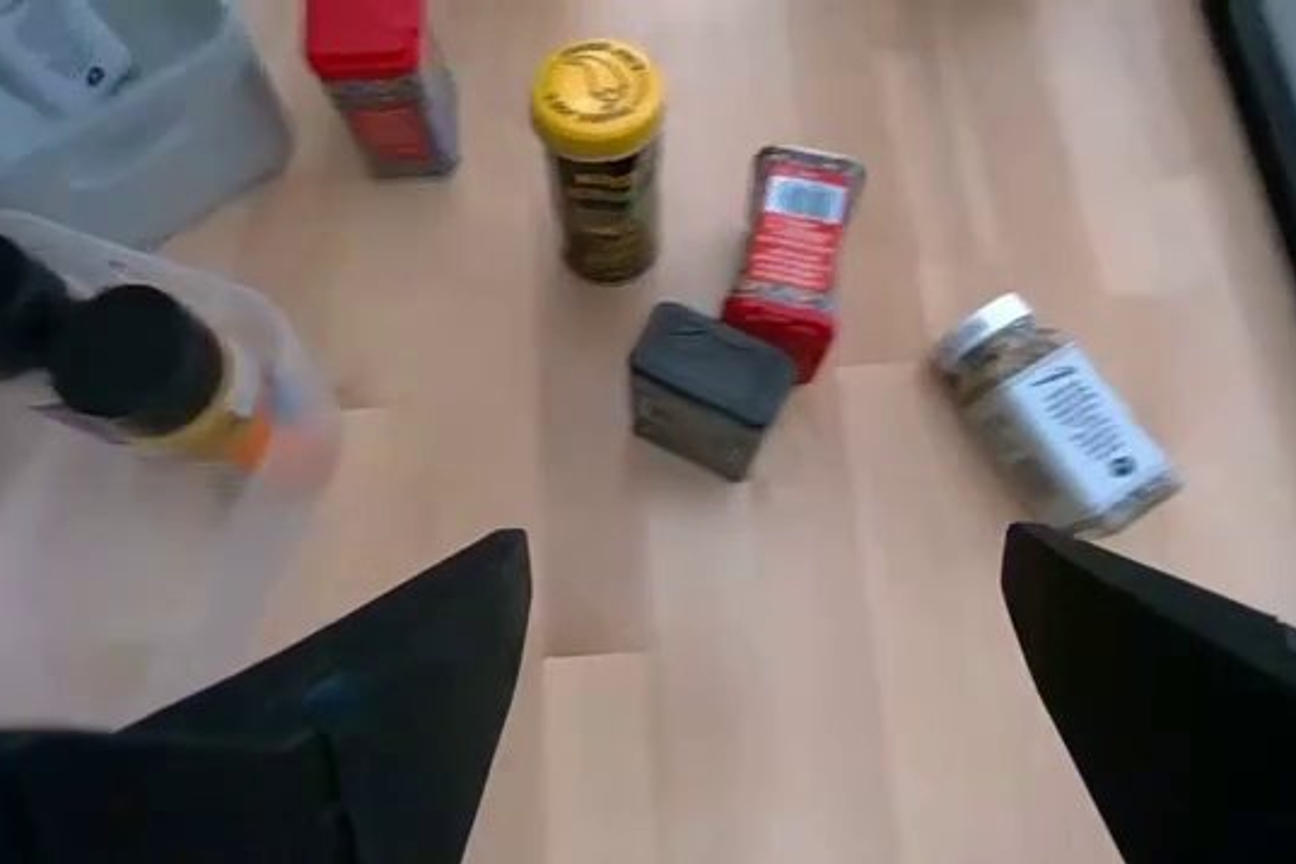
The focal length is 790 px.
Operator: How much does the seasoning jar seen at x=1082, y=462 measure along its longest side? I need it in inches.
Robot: ~4.2 in
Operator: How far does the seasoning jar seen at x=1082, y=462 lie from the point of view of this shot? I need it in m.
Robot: ~0.318 m
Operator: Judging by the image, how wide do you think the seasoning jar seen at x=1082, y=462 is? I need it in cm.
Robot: ~5.4 cm
